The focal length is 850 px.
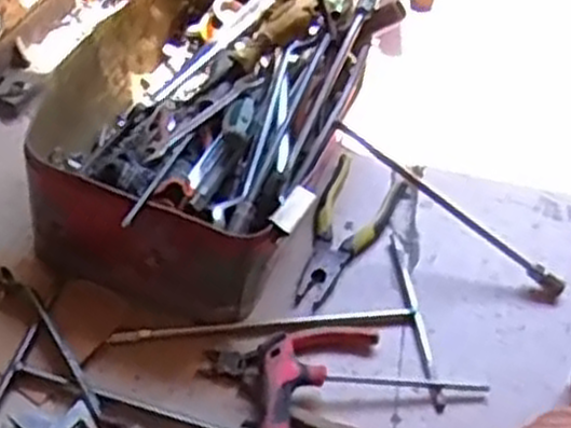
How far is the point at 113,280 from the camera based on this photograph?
0.785 metres

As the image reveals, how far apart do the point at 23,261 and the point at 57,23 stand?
0.346 meters

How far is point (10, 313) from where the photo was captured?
2.490 feet

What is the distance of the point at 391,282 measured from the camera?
839mm

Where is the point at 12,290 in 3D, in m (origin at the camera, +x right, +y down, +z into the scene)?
(-0.244, 0.068, 0.763)

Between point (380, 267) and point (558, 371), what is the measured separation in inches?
7.32

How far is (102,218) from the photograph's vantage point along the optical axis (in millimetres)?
731

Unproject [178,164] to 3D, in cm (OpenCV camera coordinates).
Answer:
(-9.6, -4.5, 76.1)

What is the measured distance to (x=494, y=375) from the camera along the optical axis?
780 mm

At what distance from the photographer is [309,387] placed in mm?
739

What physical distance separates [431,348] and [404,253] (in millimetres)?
108

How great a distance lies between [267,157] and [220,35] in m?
0.251

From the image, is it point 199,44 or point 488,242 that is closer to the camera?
point 488,242

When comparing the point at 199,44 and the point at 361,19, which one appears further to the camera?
the point at 199,44

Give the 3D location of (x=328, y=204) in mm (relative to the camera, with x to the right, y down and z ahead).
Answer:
(44, -11, 863)

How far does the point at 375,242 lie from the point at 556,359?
0.650ft

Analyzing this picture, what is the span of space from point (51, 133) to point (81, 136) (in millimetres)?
55

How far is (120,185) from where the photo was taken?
2.350 feet

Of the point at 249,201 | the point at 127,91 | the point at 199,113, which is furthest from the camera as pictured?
the point at 127,91

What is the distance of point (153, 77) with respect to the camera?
0.979 meters

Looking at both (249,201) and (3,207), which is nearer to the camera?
(249,201)

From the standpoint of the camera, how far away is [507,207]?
90.9 centimetres

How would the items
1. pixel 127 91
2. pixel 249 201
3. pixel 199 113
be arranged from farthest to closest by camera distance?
pixel 127 91 → pixel 199 113 → pixel 249 201
